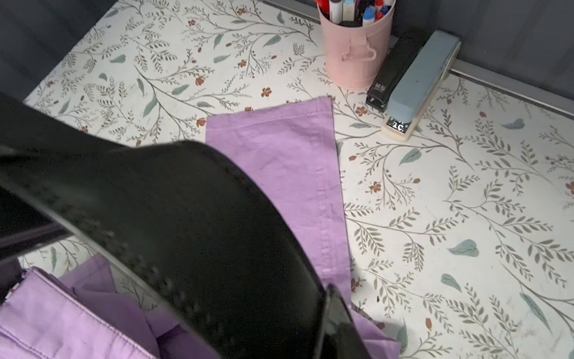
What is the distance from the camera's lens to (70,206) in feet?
0.222

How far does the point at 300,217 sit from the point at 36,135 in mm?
340

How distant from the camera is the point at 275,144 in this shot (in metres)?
0.451

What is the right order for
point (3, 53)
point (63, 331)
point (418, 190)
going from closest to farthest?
point (63, 331) < point (418, 190) < point (3, 53)

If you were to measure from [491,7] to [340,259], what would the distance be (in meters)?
0.340

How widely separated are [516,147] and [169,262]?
0.446m

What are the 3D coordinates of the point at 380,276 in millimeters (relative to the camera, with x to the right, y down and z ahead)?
(108, 103, 372)

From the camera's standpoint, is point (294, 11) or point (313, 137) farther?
point (294, 11)

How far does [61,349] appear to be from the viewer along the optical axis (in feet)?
0.809

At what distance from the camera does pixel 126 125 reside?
52.0 cm

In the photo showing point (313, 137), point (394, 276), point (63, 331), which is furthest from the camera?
point (313, 137)

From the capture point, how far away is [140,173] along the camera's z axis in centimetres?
7.8

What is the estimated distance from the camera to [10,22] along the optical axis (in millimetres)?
560

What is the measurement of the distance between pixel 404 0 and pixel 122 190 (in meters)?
0.480

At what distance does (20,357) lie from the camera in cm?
24.5

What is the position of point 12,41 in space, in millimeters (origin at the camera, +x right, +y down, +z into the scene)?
(-482, -229, 574)

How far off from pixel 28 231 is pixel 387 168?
0.381 metres

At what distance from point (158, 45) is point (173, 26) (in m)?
0.044

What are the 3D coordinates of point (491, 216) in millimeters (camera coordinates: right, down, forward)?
(237, 39, 367)

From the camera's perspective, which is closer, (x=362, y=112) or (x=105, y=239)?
(x=105, y=239)

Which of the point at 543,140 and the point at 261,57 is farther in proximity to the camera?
the point at 261,57

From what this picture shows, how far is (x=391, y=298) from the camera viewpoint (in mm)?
362

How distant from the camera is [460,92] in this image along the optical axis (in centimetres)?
42.4
